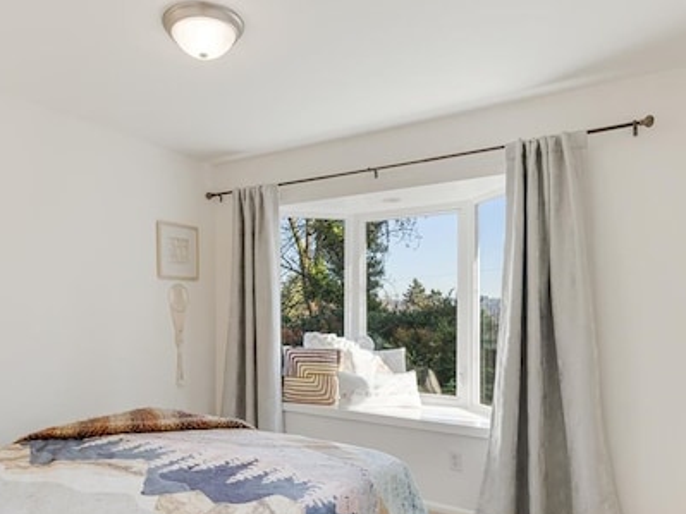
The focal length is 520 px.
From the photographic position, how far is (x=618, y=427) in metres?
2.69

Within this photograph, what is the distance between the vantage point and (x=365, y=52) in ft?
7.81

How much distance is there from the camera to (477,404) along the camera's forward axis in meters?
3.51

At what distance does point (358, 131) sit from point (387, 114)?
32 cm

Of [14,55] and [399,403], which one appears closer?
[14,55]

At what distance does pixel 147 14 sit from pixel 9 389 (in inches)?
76.6

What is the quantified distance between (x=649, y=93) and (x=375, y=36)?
1.42m

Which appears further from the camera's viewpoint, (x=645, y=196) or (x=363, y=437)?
(x=363, y=437)

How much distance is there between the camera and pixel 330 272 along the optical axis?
13.6 feet

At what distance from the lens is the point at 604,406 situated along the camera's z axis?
8.90 feet

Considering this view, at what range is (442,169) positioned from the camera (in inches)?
127

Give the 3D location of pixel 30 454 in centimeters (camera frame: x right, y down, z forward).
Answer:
(-124, 78, 184)

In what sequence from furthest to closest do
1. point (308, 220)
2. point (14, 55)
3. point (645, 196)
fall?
point (308, 220) > point (645, 196) > point (14, 55)

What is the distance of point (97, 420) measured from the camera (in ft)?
7.31

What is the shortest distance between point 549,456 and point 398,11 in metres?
2.24

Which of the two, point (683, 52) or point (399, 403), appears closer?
point (683, 52)

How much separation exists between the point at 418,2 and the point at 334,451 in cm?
171

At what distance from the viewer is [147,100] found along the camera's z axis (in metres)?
2.76

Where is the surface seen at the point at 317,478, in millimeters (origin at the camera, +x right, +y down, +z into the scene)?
(-89, 732, 1655)

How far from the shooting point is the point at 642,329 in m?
2.70

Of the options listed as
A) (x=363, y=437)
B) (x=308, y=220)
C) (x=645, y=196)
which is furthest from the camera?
(x=308, y=220)

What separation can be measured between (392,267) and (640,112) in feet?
5.88

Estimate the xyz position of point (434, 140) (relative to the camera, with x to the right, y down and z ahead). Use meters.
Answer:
(0.52, -0.69, 3.29)
